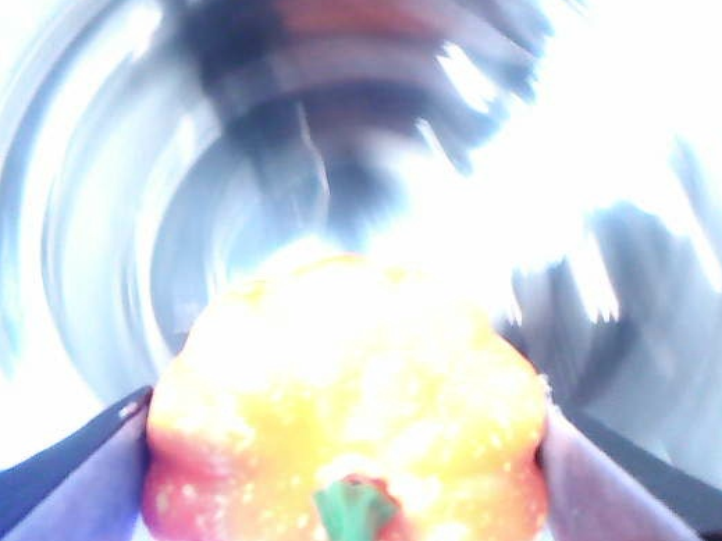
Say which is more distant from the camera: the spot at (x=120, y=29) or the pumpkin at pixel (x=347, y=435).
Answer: spot at (x=120, y=29)
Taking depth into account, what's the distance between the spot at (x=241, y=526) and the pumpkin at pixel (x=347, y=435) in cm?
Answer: 2.3
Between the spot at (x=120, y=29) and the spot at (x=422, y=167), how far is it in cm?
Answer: 13.3
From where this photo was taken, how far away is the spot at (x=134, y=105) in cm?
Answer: 23.8
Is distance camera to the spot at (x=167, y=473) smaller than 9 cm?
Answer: no
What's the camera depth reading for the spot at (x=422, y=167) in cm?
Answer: 28.1
